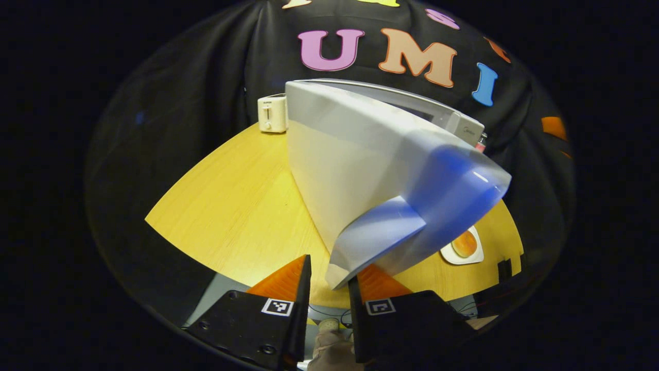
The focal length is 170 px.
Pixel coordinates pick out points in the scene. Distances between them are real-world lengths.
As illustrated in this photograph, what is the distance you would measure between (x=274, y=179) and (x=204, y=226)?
20.2 centimetres

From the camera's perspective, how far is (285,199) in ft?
1.060

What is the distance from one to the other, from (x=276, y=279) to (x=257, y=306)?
0.037m

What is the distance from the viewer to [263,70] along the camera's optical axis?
1.849 feet

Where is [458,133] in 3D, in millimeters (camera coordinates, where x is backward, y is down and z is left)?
(-230, -125, -255)

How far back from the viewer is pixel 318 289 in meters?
0.187

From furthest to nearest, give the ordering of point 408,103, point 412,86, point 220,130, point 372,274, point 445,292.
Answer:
point 220,130, point 412,86, point 408,103, point 445,292, point 372,274

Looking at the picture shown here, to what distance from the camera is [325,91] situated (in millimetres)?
131

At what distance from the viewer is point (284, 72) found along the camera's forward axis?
0.580 meters

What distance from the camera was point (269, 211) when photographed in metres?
0.295

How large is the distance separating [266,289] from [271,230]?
7.52 inches

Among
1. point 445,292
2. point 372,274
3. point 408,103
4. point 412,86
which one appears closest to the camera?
point 372,274

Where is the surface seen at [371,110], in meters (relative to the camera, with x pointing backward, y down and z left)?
(-0.088, -0.055, -0.026)

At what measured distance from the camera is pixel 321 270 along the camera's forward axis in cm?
21.2

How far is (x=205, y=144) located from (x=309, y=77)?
591 mm

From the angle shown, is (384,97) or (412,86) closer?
(384,97)

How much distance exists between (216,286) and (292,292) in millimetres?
1005

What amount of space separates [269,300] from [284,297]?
1.2 cm

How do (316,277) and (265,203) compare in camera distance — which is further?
(265,203)

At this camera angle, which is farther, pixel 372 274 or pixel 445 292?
pixel 445 292

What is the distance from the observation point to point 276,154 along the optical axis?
460 millimetres

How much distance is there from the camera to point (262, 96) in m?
0.666

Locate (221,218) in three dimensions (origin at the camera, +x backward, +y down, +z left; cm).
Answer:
(-26.6, 6.4, 20.8)
